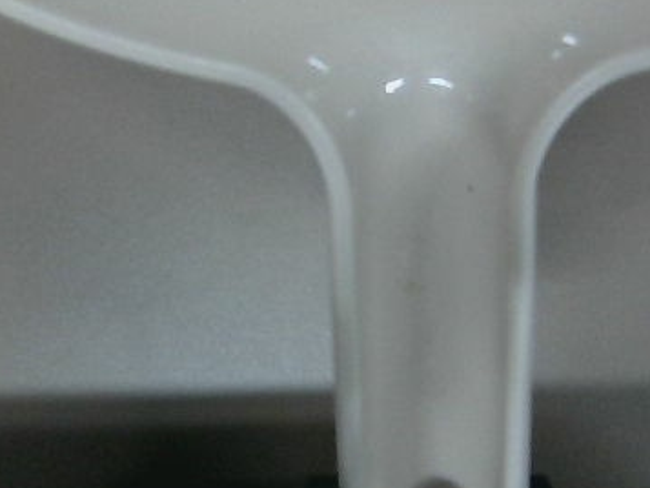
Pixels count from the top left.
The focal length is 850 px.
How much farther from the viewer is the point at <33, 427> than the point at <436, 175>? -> The point at <33, 427> is farther by 5.7 centimeters.
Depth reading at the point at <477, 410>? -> Approximately 16.4 centimeters.
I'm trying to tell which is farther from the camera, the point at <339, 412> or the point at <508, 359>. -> Probably the point at <508, 359>.
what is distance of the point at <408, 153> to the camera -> It's roughly 16.6 centimeters from the lens.
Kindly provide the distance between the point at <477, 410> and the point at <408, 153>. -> Looks like 5.2 centimeters.
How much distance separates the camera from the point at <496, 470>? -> I'd estimate 16.1 centimeters.
